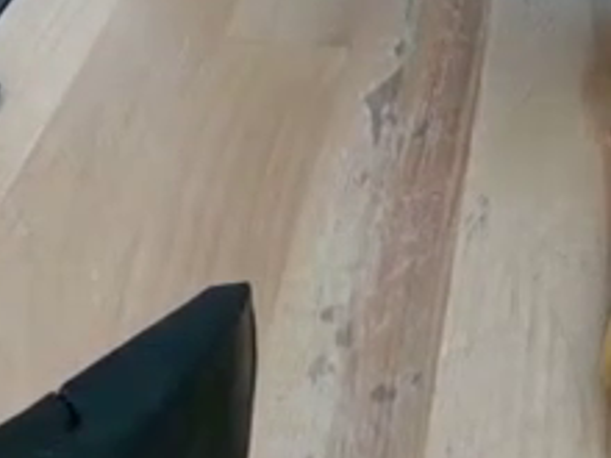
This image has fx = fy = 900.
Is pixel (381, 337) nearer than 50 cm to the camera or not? Yes.
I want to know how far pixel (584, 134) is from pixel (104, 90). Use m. That's roughly 0.163 m.
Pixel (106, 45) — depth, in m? Somewhere near 0.331 m.
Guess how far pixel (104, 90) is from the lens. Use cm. Around 31.6 cm.
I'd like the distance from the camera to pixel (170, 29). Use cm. That's 33.4 cm.
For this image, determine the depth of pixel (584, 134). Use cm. It's about 28.3 cm away.
